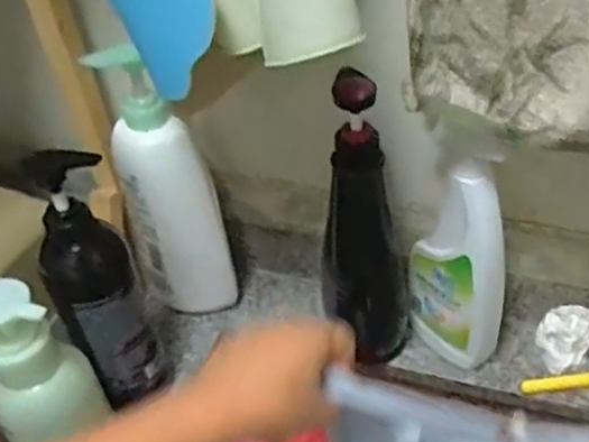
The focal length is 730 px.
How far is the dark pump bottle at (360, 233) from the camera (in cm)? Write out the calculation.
Edges: (349, 65), (370, 365)
Real size ≈ 25.3 cm
Size in pixels = √((370 - 349)² + (365 - 65)²) = 301 px
Depth = focal length × real size / size in pixels = 730 × 25.3 / 301 = 61.4 cm
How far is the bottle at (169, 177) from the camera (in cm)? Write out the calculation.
Edges: (123, 42), (203, 312)
Real size ≈ 25.4 cm
Size in pixels = √((203 - 123)² + (312 - 42)²) = 282 px
Depth = focal length × real size / size in pixels = 730 × 25.4 / 282 = 65.8 cm
